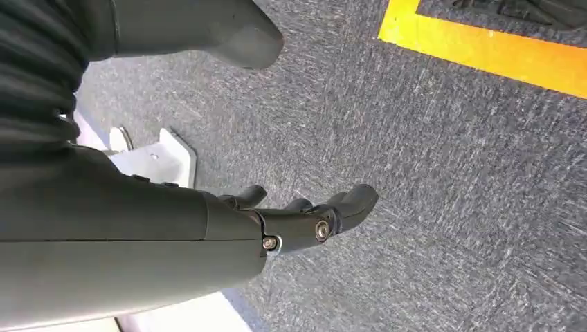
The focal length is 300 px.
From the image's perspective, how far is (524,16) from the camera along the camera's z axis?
0.430m

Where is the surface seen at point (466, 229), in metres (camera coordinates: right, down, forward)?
(0.320, 0.114, 0.553)

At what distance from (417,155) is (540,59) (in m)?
0.235

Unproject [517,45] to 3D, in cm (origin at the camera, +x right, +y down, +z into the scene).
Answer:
(33.9, -18.7, 45.0)

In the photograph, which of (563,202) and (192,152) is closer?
(563,202)

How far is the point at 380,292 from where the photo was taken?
71.8 centimetres

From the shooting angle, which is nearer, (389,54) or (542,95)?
(542,95)

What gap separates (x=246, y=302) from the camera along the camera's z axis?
115.2cm

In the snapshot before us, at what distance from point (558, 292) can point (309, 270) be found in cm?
55.3

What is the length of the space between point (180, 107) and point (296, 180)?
0.669 metres

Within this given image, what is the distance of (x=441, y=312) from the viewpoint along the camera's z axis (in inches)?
24.52

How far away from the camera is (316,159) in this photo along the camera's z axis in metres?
0.768

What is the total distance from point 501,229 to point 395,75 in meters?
0.338

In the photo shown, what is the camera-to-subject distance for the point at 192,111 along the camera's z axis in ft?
3.783

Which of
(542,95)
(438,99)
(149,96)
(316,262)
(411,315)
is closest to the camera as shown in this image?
(542,95)

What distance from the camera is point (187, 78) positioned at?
3.740 ft

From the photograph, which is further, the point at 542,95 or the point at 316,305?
the point at 316,305

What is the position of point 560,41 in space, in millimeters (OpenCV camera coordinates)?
(375, -179, 418)

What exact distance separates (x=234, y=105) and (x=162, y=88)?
525 mm

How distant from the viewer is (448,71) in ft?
1.711

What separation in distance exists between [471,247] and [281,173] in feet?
1.641

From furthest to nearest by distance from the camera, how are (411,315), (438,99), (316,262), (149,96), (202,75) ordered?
(149,96), (202,75), (316,262), (411,315), (438,99)

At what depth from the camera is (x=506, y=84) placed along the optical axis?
18.42 inches
